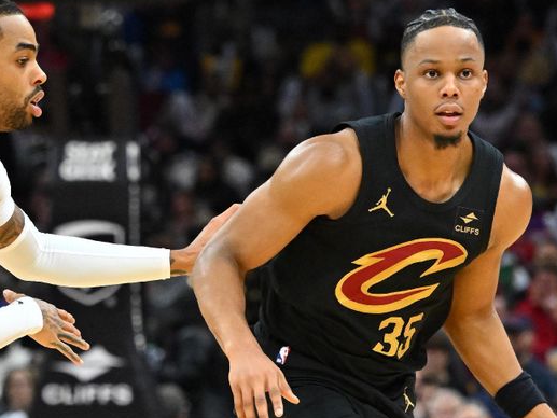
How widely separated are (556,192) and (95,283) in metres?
15.9

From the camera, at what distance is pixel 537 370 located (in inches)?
786

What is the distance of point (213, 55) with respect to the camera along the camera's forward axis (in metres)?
31.2

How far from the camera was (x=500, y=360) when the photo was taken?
33.9 feet

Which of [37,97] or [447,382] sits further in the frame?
[447,382]

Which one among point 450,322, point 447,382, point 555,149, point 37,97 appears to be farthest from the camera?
point 555,149

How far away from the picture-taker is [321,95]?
29162mm

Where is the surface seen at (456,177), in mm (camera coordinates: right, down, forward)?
(574, -103, 9842)

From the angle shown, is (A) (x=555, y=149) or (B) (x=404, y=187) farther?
(A) (x=555, y=149)

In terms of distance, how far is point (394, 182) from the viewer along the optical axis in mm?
9562

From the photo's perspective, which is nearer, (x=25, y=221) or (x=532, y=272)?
(x=25, y=221)

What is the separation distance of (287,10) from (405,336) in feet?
73.9

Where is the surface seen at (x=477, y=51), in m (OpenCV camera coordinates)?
(0.62, -0.49, 9.52)

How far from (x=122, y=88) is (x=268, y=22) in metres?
14.5

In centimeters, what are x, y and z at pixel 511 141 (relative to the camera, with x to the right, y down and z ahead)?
(206, -60, 2696)

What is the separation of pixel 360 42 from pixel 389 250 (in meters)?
20.9

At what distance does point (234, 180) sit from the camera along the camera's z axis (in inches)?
1075

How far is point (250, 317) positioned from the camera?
72.6 feet

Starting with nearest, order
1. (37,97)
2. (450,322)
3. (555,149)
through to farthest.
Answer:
(37,97) → (450,322) → (555,149)

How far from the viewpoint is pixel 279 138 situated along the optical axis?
2813 cm

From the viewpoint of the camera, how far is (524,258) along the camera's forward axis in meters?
24.3

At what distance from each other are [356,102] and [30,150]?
448cm

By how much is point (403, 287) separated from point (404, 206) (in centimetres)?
29
